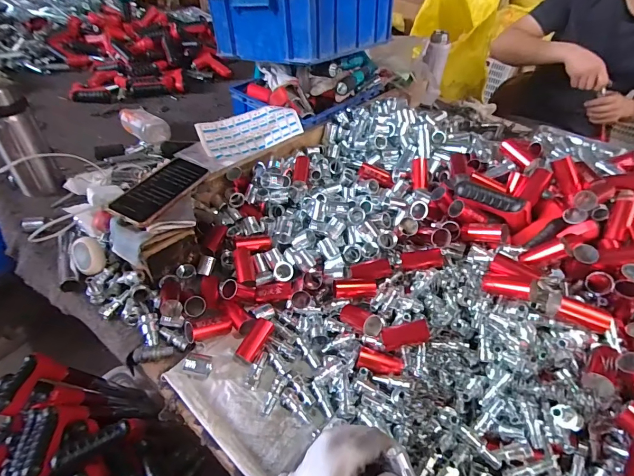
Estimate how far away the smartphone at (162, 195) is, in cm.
57.9
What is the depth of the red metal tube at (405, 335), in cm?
46.8
